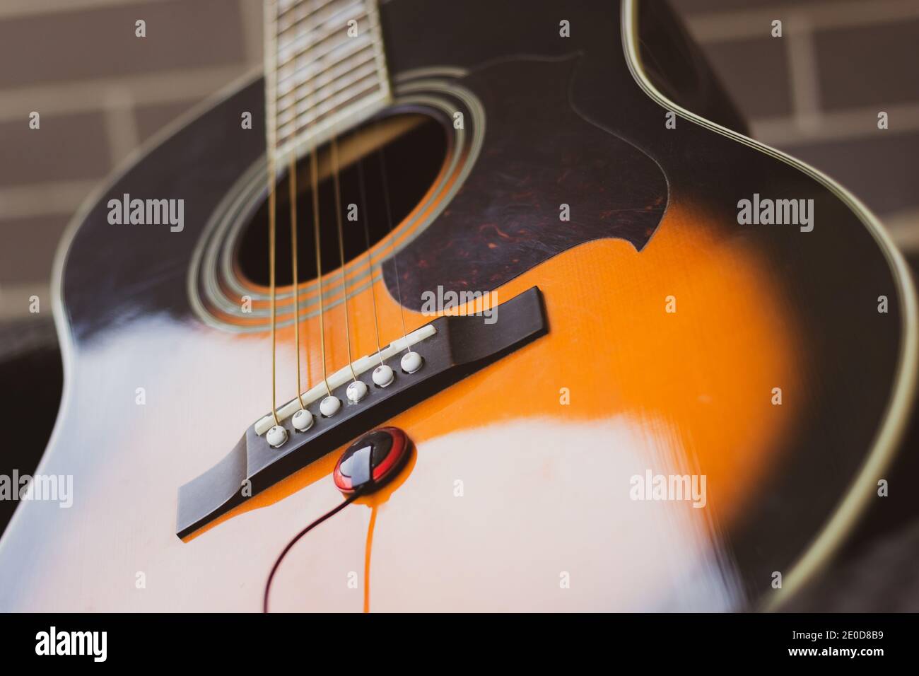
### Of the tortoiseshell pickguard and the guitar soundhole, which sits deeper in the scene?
the guitar soundhole

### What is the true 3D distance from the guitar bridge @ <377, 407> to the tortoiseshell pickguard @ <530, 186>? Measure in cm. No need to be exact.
~11 cm

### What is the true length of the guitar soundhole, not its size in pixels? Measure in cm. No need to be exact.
~11 cm

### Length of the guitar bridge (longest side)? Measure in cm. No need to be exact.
~15 cm

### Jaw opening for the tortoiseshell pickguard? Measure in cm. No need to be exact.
~10 cm

